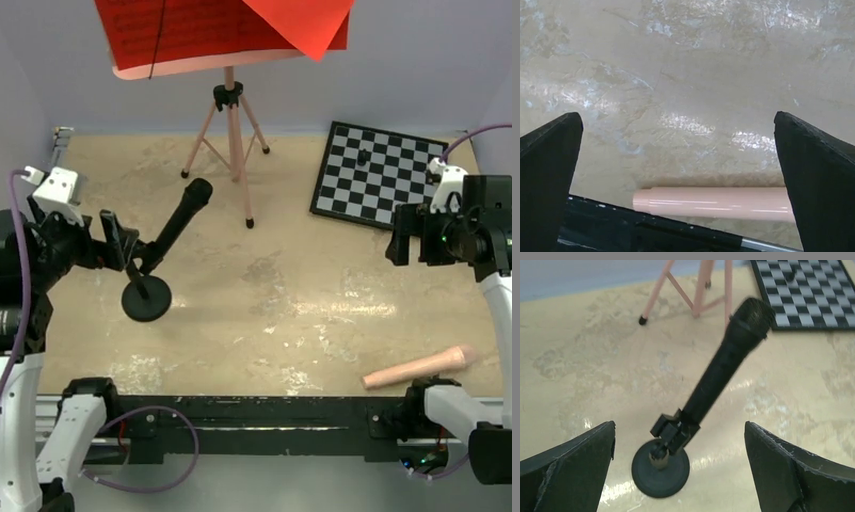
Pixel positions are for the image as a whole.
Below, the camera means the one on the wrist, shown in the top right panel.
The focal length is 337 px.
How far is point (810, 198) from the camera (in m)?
0.109
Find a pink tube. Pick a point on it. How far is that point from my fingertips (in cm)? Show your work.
Where the fingertips would meet: pixel (674, 138), depth ≈ 14.8 cm
Pink tube: pixel (708, 201), depth ≈ 37.1 cm
Forward = object depth − fingertip depth = 37.1 − 14.8 = 22.3 cm
Right of the fingertips ≈ 3.4 cm
Down from the fingertips ≈ 10.9 cm
Total distance = √(forward² + right² + down²) = √(22.3² + 3.4² + 10.9²) = 25.1 cm
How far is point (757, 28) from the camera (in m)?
0.355
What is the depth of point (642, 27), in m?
0.375
